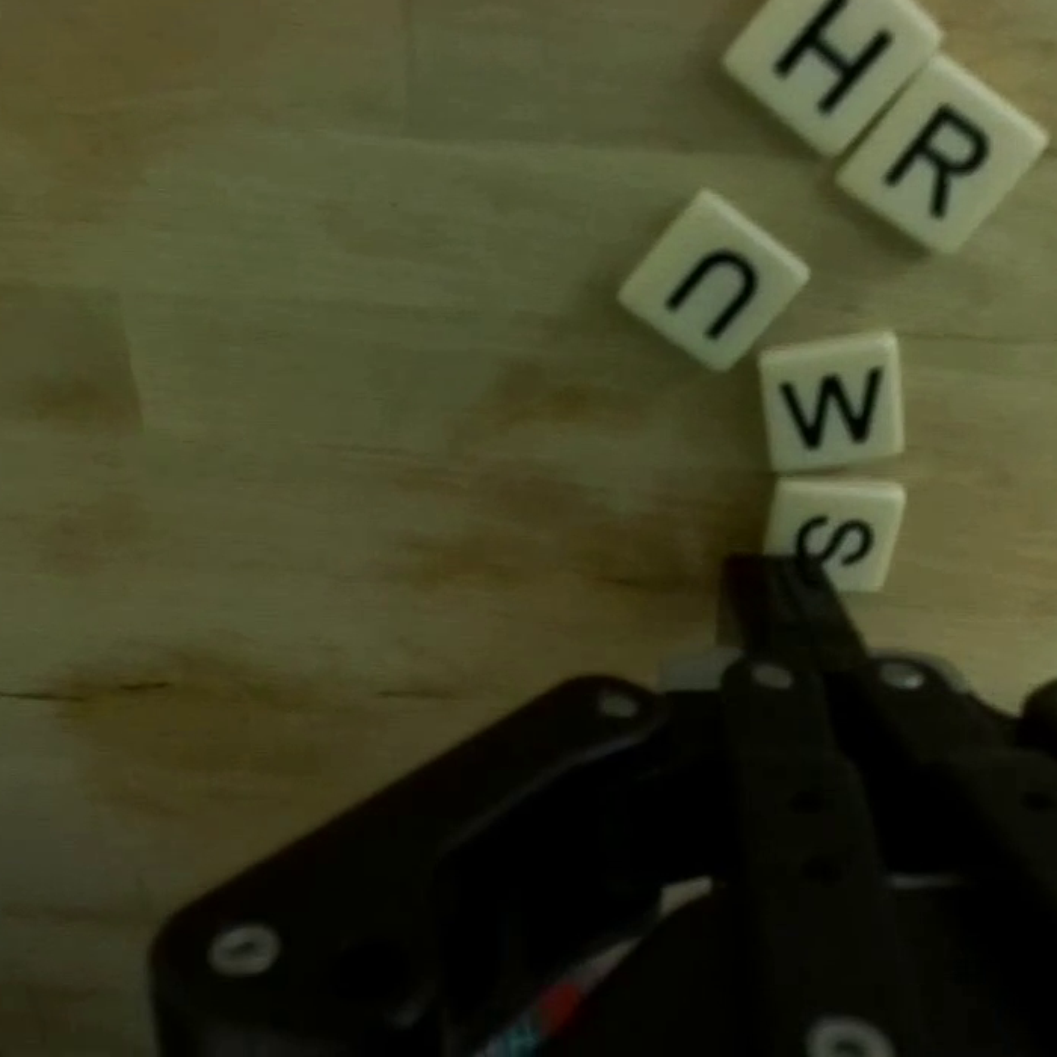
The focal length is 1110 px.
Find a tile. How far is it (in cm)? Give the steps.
Position in the image: (950, 148)
Opposite edges: (886, 114), (999, 202)
Size in the image = √((999 - 886)² + (202 - 114)²) = 143 px
Real size ≈ 1.8 cm
Distance from the camera = focal length · real size / size in the image = 1110 · 1.8 / 143 = 14.0 cm
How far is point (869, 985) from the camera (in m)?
0.073
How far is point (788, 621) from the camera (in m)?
0.143
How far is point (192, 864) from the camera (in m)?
0.221
